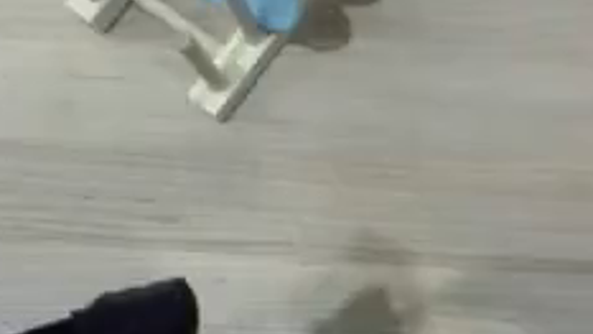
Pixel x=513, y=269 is 0.0 cm above the tabletop.
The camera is 40.7 cm above the tabletop.
